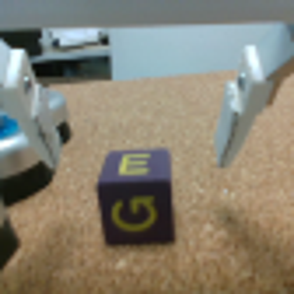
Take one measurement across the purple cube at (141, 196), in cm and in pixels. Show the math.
Actual size ≈ 3.2 cm
Edge pixels: (99, 198), (169, 195)
Size in pixels = sqrt((169 - 99)^2 + (198 - 195)^2) = 70 px
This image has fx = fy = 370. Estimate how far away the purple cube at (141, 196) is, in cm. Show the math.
Depth = focal length * actual size / size in pixels = 370 * 3.2 / 70 = 16.9 cm
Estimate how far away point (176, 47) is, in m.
0.967
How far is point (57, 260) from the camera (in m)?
0.175
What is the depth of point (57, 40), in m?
1.444
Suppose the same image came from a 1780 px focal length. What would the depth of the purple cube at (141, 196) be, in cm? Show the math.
Depth = focal length * actual size / size in pixels = 1780 * 3.2 / 70 = 81.4 cm
